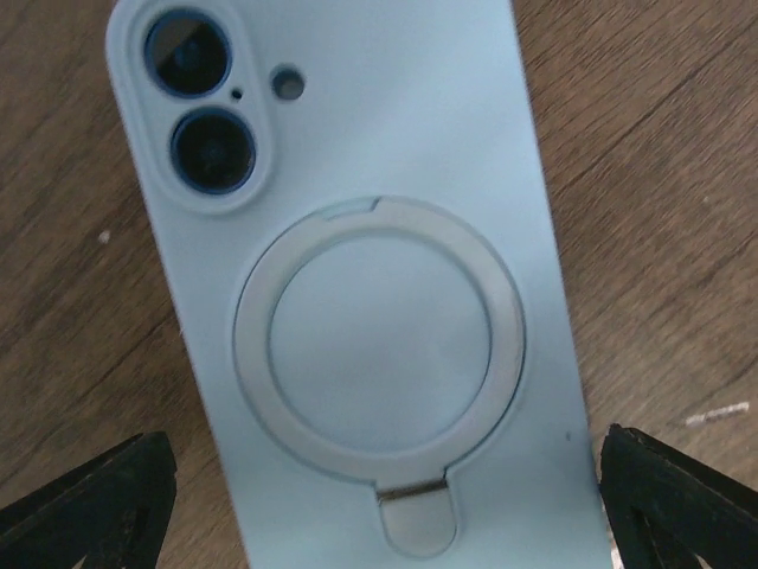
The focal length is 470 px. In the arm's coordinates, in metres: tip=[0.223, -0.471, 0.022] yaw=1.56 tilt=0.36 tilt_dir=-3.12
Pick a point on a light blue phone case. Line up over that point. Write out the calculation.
Light blue phone case: pixel (379, 296)
Going straight down, the gripper lands at: (386, 457)
Error right in the picture ≈ 0.000 m
Error up in the picture ≈ 0.034 m
Picture right, in the arm's axes = (cos(yaw), sin(yaw)) = (cos(1.56), sin(1.56)) = (0.011, 1.000)
Picture up, in the arm's axes = (-sin(yaw), cos(yaw)) = (-1.000, 0.011)
Move = error right × picture right + error up × picture up = 0.000 × (0.011, 1.000) + 0.034 × (-1.000, 0.011) = (-0.034, 0.000) m
Goal = tip + move = (0.223, -0.471) + (-0.034, 0.000) = (0.189, -0.471) m
Length of the move = √((-0.034)² + 0.000²) = 0.034 m
Lined up to begin with (within 0.02 m)? 0.034 ≥ 0.02, so no
